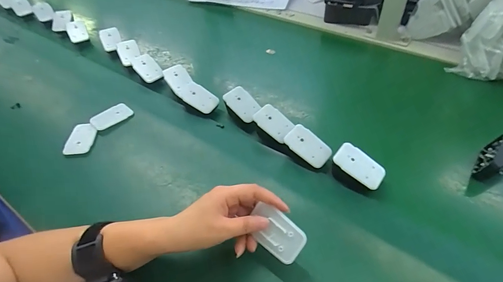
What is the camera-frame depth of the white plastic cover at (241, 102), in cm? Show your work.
Edges: (225, 93), (253, 120)
Physical size across the line of sight ≈ 6.8 cm
Apparent size = √((253 - 225)² + (120 - 93)²) = 39 px
Focal length ≈ 300 px
Distance = focal length · physical size / apparent size = 300 · 6.8 / 39 = 52.3 cm
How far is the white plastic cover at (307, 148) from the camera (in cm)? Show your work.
Edges: (289, 131), (326, 161)
Physical size across the line of sight ≈ 7.3 cm
Apparent size = √((326 - 289)² + (161 - 131)²) = 48 px
Distance = focal length · physical size / apparent size = 300 · 7.3 / 48 = 45.6 cm
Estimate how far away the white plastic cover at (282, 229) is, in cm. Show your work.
Edges: (251, 211), (300, 252)
Physical size across the line of sight ≈ 7.2 cm
Apparent size = √((300 - 251)² + (252 - 211)²) = 64 px
Distance = focal length · physical size / apparent size = 300 · 7.2 / 64 = 33.8 cm
